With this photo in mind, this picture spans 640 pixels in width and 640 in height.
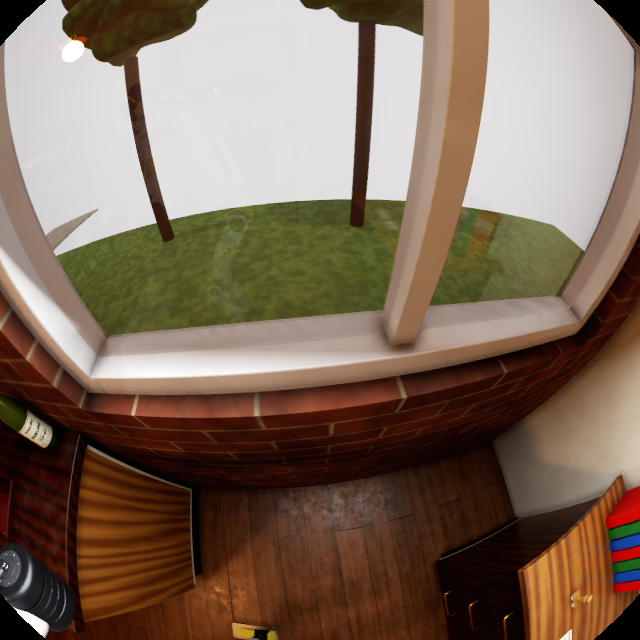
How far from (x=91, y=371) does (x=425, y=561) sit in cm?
153.9

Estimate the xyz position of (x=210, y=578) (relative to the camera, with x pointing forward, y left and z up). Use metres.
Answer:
(0.706, 0.549, -1.296)

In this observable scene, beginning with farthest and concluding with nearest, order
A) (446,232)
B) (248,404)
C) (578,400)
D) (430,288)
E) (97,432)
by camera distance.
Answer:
1. (578,400)
2. (97,432)
3. (248,404)
4. (430,288)
5. (446,232)

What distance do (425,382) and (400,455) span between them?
54.4 cm

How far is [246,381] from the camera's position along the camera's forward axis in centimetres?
35.2

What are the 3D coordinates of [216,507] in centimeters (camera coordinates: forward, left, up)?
(100.0, 54.4, -98.5)

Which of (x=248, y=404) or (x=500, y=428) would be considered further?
(x=500, y=428)

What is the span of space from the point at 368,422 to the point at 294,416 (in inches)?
5.88

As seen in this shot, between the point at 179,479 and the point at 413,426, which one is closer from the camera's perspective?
the point at 413,426

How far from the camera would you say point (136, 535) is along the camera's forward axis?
47.3 cm

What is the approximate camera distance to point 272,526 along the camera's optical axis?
3.142 ft

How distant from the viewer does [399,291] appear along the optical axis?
31.9cm

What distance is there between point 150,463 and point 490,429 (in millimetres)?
1333

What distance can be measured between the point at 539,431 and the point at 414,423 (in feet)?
3.295

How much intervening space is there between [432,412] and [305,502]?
3.265 feet

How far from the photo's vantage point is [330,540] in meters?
0.912

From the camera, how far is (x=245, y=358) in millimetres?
353

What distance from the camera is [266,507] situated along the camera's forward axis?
1028mm

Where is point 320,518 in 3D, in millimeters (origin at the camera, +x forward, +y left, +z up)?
(997, -2, -990)

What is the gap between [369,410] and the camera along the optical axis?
0.388 m

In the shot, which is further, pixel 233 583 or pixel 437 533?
pixel 437 533

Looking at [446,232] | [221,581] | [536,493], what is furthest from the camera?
[536,493]

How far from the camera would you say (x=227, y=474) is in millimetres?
721
